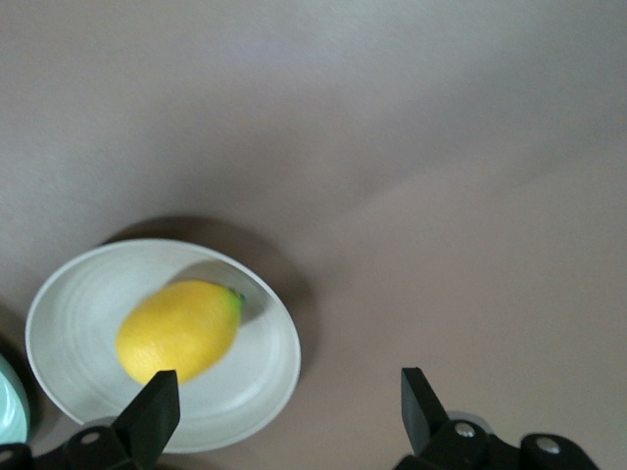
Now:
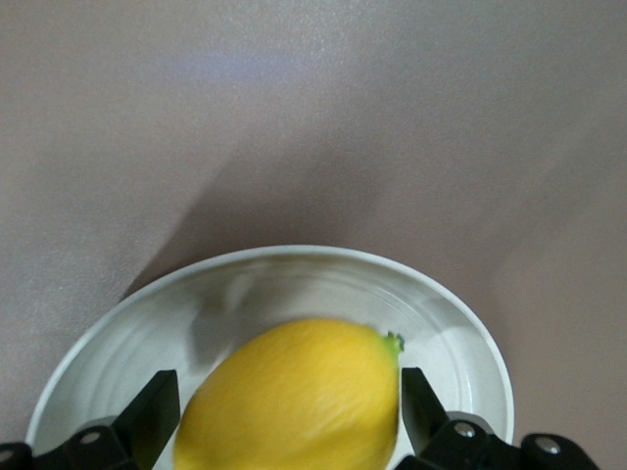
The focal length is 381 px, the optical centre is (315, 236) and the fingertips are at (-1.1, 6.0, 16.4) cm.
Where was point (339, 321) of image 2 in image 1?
[213, 283]
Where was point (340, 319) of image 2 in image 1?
[216, 282]
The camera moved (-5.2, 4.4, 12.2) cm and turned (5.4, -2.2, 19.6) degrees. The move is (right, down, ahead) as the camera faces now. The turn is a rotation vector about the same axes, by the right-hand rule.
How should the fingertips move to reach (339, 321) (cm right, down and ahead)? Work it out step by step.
Same point in image 1: (213, 283)
Lens distortion: small
Corrected for the turn = (213, 283) rotated by (-5.4, 2.2, -19.6) degrees = (254, 348)
Disparity in x = 254 - 339 = -85 px
Pixels from centre = 254 - 315 = -61 px
Depth = (focal length · move right - pixels from centre · move ahead) / disparity = (381 · (-5.2) - (-61) · 12.2) / (-85) = (-1981.2 - (-744.2)) / (-85) = -1237 / (-85) = 14.6 cm
Right of the camera = (x - centre x) · depth / focal length = (339 - 315) · 14.6 / 381 = 0.9 cm
Down from the camera = (y - centre y) · depth / focal length = (321 - 236) · 14.6 / 381 = 3.3 cm
From the fingertips = (right, down, depth) - fingertips = (0.9, 3.3, 14.6) - (-1.1, 6.0, 16.4) = (2.0, -2.7, -1.8) cm
Between the fingers? no
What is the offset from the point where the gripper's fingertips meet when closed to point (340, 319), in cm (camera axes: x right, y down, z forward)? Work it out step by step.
Same point in image 1: (216, 282)
Lens distortion: small
Corrected for the turn = (216, 282) rotated by (-5.4, 2.2, -19.6) degrees = (257, 346)
Disparity in x = 257 - 340 = -83 px
Pixels from centre = 257 - 315 = -58 px
Depth = (focal length · move right - pixels from centre · move ahead) / disparity = (381 · (-5.2) - (-58) · 12.2) / (-83) = (-1981.2 - (-707.6)) / (-83) = -1273.6 / (-83) = 15.3 cm
Right of the camera = (x - centre x) · depth / focal length = (340 - 315) · 15.3 / 381 = 1.0 cm
Down from the camera = (y - centre y) · depth / focal length = (319 - 236) · 15.3 / 381 = 3.3 cm
From the fingertips = (right, down, depth) - fingertips = (1.0, 3.3, 15.3) - (-1.1, 6.0, 16.4) = (2.1, -2.7, -1.1) cm
Between the fingers? no
